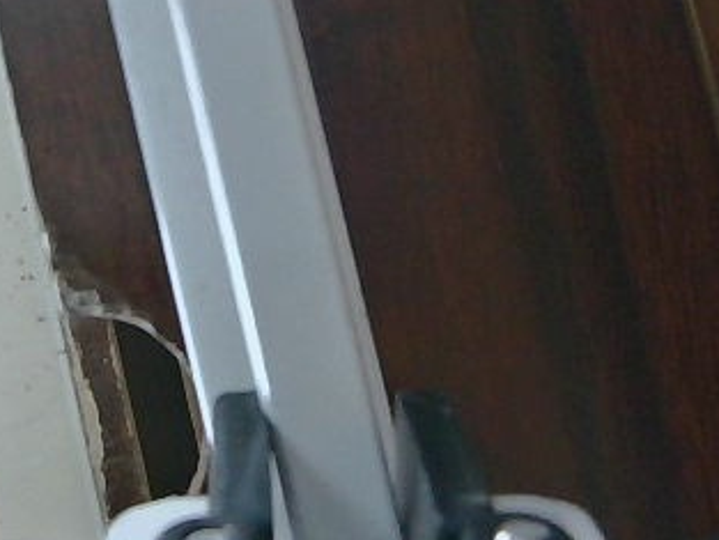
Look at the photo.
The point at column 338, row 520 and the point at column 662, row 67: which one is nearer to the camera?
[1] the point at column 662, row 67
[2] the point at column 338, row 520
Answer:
2
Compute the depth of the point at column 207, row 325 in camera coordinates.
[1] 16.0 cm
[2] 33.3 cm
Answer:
1
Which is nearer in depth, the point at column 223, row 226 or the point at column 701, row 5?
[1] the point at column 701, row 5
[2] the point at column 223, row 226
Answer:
2
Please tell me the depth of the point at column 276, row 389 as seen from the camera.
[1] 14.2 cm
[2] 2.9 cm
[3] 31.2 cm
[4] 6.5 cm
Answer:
1
